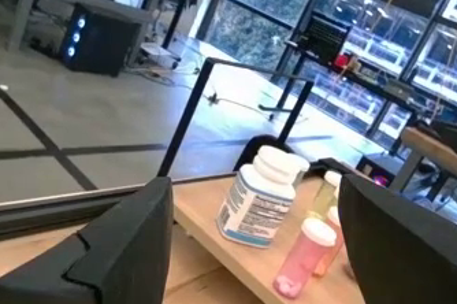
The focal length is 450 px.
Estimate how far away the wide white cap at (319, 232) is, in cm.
33.8
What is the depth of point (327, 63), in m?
4.399
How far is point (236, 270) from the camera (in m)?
0.363
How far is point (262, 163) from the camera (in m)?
0.382
